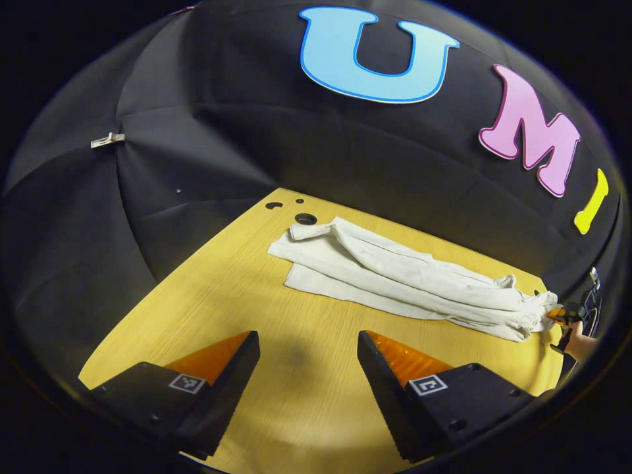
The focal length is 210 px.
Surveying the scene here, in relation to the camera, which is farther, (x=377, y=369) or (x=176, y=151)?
(x=176, y=151)

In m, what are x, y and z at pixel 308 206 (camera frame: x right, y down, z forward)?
(-0.020, -0.091, 0.548)

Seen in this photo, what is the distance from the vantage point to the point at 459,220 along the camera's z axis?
1.492ft

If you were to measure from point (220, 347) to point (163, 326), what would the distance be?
0.579 feet

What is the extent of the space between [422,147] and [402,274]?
30.1 cm

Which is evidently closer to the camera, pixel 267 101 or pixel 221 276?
pixel 221 276

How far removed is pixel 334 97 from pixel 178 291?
48.9 centimetres

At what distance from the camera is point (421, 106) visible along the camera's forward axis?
0.969 feet

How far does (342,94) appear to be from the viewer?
0.330 m

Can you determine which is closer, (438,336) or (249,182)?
(438,336)

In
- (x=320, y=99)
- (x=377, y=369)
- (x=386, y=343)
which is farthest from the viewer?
(x=320, y=99)

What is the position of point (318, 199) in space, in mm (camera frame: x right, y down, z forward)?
(9, -122, 587)

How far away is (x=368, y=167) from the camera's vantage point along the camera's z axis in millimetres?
448

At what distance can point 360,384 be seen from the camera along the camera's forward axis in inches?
7.74

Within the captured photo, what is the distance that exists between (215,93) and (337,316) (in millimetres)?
623

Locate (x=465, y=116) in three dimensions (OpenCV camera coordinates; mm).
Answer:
(301, -276, 273)

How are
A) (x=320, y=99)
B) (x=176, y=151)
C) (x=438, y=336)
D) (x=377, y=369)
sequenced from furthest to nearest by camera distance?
(x=176, y=151)
(x=320, y=99)
(x=438, y=336)
(x=377, y=369)

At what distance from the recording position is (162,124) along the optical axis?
0.377m

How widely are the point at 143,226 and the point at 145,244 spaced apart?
71 mm

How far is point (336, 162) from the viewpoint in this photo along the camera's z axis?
0.466 meters

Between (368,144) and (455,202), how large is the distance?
0.852 ft

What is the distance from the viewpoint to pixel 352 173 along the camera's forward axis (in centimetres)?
47.6

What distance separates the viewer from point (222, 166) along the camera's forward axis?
20.37 inches
